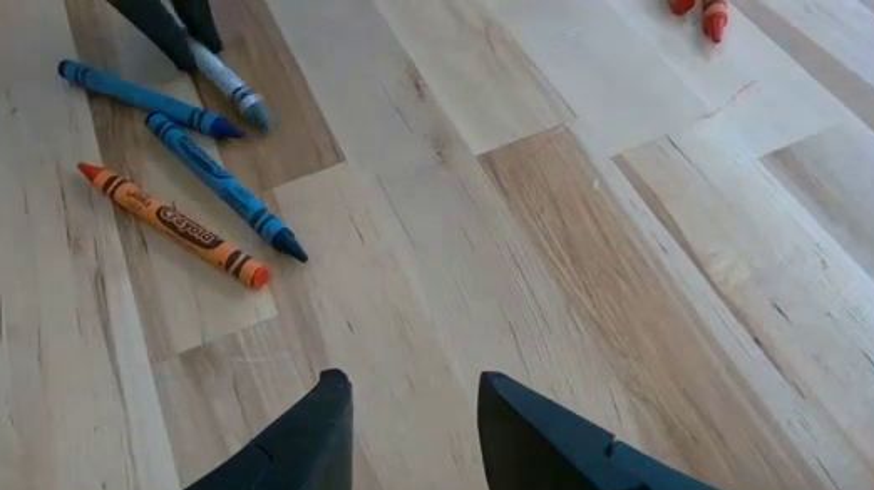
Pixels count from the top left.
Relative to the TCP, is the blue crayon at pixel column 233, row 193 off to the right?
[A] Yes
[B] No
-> [B] No
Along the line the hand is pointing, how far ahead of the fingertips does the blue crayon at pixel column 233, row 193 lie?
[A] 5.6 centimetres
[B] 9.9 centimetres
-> [B] 9.9 centimetres
